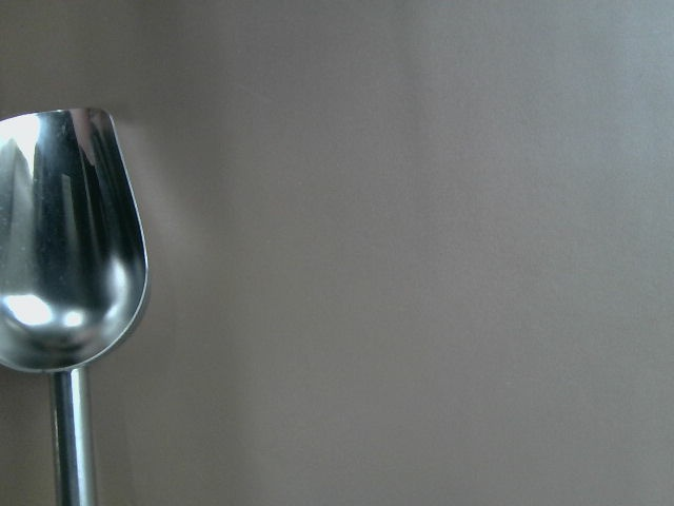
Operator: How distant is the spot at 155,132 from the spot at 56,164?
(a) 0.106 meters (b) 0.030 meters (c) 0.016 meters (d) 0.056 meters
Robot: d
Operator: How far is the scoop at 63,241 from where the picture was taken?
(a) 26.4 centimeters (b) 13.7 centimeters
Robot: a
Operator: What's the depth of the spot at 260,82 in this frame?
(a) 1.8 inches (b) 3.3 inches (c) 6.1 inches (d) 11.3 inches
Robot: d
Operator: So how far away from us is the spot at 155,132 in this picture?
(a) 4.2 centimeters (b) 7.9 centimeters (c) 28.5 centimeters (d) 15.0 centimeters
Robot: c
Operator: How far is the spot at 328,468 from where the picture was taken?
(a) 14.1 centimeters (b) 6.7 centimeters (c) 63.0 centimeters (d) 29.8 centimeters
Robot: d
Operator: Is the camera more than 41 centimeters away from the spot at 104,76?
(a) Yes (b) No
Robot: b
